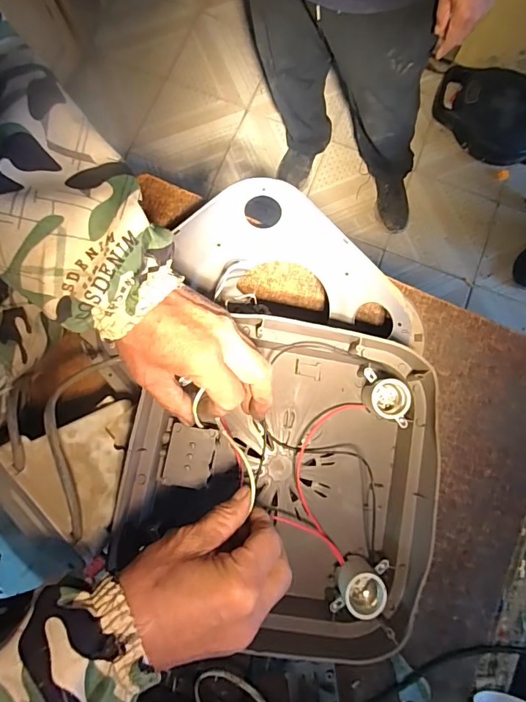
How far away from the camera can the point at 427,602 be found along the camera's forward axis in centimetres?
49.3

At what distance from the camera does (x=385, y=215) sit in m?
1.276

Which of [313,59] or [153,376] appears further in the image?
[313,59]

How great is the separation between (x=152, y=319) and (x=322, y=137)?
3.576ft

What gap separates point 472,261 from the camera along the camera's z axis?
1.319m

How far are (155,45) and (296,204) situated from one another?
3.979 ft

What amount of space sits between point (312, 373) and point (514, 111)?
1.310 metres

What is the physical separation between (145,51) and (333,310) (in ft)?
4.287

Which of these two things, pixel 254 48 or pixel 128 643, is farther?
pixel 254 48

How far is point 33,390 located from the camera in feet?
1.709

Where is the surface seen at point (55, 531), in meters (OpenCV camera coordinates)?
(-0.159, 0.137, 0.356)

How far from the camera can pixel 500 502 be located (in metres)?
0.497

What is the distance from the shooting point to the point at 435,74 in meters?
1.304

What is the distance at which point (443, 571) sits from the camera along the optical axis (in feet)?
1.624

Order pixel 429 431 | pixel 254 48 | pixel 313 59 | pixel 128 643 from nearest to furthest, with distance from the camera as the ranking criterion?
1. pixel 128 643
2. pixel 429 431
3. pixel 313 59
4. pixel 254 48

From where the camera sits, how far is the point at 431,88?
1.307 m

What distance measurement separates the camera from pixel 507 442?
50.3cm

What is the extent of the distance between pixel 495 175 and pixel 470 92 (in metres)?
0.262

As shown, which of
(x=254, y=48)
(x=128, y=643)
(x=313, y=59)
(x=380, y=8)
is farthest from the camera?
(x=254, y=48)

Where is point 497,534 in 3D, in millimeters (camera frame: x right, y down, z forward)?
(265, 205, 497)

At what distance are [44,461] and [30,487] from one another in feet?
0.071

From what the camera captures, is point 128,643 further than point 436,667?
No

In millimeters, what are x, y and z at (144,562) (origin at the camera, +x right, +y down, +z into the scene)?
(-72, 129, 284)
